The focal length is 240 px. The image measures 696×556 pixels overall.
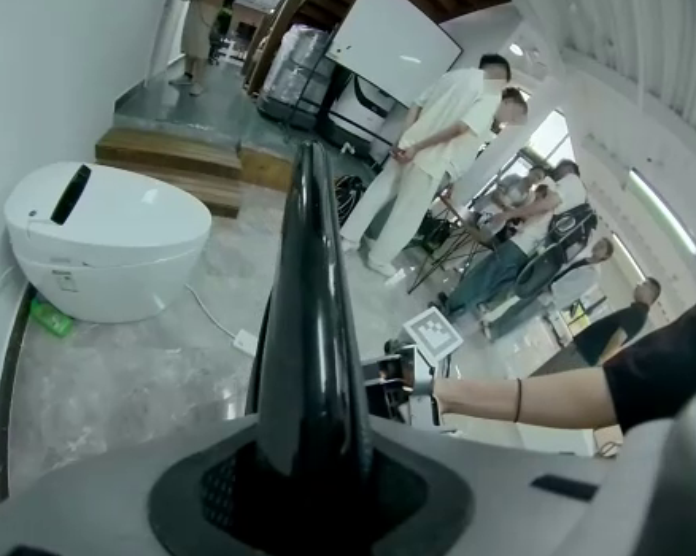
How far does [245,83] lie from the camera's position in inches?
115.25

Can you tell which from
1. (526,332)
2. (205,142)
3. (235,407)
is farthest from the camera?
(526,332)

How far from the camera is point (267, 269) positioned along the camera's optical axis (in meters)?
1.372

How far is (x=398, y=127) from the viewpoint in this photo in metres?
2.811

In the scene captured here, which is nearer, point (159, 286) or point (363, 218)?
point (159, 286)

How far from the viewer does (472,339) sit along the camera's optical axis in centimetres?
236.3

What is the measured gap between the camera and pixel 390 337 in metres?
1.620

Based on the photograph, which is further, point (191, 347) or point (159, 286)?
point (191, 347)

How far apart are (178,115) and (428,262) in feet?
9.545

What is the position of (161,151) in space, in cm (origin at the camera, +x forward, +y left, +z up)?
(119.1, 118.5, 87.1)

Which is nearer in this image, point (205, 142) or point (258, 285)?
point (258, 285)

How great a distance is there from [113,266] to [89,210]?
18.5cm

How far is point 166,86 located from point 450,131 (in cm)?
281.9

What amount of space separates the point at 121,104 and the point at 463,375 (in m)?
3.538

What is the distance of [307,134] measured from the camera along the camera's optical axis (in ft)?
8.564

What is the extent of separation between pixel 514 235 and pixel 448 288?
1.098 metres

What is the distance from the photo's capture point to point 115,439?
46.7 cm

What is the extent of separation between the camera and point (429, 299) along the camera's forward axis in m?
2.293

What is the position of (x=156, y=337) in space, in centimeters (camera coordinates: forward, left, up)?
(77.3, 78.1, -24.2)

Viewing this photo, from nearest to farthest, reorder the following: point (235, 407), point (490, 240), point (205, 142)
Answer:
point (235, 407) → point (205, 142) → point (490, 240)

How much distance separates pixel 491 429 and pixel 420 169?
2.031 metres

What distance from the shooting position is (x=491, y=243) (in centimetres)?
180.9

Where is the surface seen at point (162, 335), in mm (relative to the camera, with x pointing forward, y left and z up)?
(793, 762, -238)
